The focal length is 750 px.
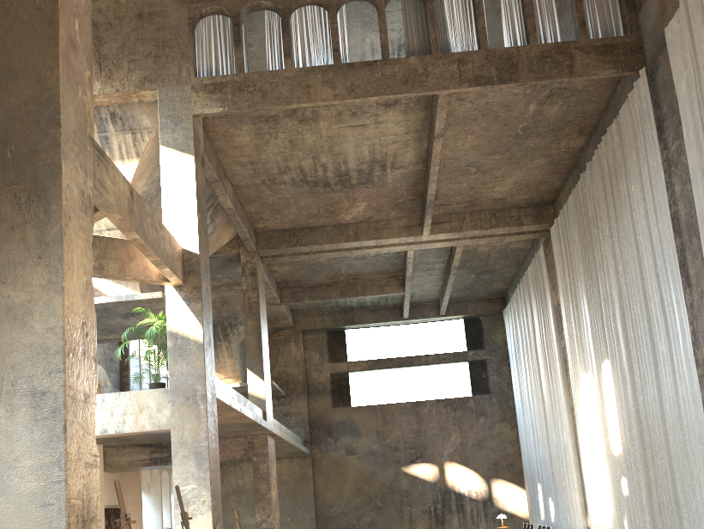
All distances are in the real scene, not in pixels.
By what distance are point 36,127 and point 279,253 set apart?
15050mm

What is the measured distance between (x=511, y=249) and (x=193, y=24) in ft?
42.7

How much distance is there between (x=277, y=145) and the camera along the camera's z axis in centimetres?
1638

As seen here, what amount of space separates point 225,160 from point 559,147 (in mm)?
7480

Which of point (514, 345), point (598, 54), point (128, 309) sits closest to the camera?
point (598, 54)

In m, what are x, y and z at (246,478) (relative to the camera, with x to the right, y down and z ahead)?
(-4.00, 8.05, 27.75)

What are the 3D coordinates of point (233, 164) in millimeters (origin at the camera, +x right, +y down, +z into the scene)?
(-2589, -2152, 17046)

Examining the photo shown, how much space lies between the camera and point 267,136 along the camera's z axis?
1598cm

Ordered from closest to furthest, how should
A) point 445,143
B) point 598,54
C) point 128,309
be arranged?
point 598,54, point 128,309, point 445,143

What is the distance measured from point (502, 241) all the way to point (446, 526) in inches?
463

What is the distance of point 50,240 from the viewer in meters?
5.79

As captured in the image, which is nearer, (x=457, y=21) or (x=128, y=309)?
(x=457, y=21)

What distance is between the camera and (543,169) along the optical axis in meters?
18.6

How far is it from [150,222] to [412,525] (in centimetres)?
1967

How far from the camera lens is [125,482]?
2100cm

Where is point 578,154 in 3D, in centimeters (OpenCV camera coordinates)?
(525, -252, 1794)

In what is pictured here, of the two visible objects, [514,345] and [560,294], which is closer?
[560,294]

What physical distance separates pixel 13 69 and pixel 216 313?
19.3m

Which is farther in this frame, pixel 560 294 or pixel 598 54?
pixel 560 294

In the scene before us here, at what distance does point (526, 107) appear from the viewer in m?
15.7

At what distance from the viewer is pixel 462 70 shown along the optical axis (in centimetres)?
1383

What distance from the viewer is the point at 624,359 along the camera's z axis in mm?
14990

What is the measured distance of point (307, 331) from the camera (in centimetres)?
2974
